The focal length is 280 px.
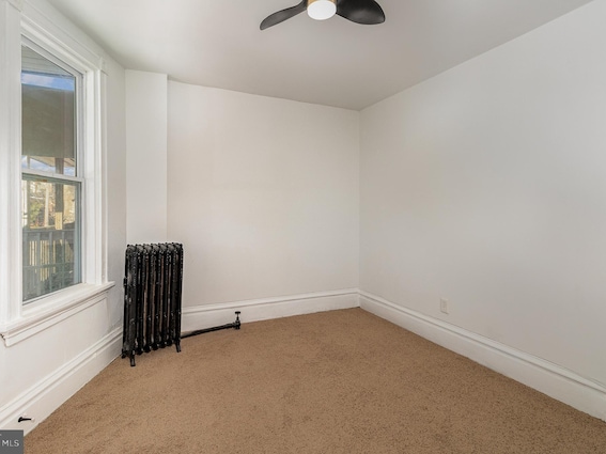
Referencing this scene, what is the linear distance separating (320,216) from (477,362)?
2170mm

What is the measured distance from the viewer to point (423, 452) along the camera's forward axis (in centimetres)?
149

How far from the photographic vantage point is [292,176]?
3.49 meters

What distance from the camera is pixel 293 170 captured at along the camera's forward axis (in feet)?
11.5

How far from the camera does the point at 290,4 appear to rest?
181 centimetres

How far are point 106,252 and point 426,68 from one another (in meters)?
3.27

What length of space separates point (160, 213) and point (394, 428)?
256cm

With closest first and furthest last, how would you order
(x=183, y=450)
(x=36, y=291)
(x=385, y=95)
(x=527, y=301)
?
(x=183, y=450)
(x=36, y=291)
(x=527, y=301)
(x=385, y=95)

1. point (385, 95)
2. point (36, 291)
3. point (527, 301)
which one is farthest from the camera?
point (385, 95)

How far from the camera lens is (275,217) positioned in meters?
3.42

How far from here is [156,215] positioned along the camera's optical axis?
270 centimetres

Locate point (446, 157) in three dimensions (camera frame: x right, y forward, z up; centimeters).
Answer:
(135, 274, 66)

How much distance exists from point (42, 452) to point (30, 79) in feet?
6.97

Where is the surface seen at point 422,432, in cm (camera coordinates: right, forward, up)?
(67, 163, -116)

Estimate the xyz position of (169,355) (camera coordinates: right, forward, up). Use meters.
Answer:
(-1.18, 2.44, -1.13)

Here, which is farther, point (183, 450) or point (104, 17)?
point (104, 17)

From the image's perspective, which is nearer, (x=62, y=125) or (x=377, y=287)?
(x=62, y=125)

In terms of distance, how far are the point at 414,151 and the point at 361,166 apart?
873mm

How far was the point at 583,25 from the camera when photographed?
73.4 inches

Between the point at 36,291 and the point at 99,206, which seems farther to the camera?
the point at 99,206

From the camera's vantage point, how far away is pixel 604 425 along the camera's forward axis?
174cm

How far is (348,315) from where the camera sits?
3.53 meters

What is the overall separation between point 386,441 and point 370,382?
55 centimetres
